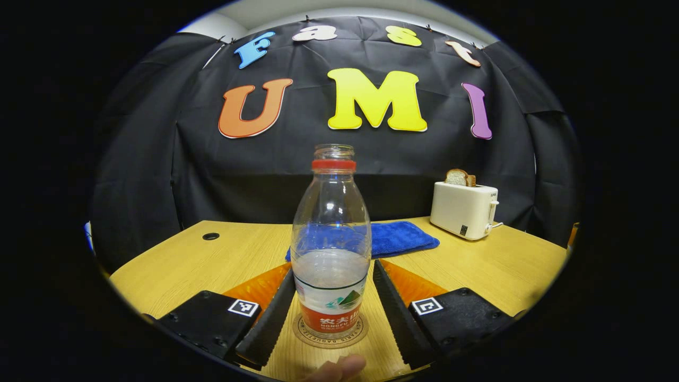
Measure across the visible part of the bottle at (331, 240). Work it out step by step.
Physical size: about 5.4 cm
Endpoints: (292, 237), (371, 245)
Apparent size = sqrt((371 - 292)^2 + (245 - 237)^2) = 79 px
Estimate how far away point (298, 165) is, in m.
0.493
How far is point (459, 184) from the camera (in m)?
0.400
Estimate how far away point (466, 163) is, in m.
0.507
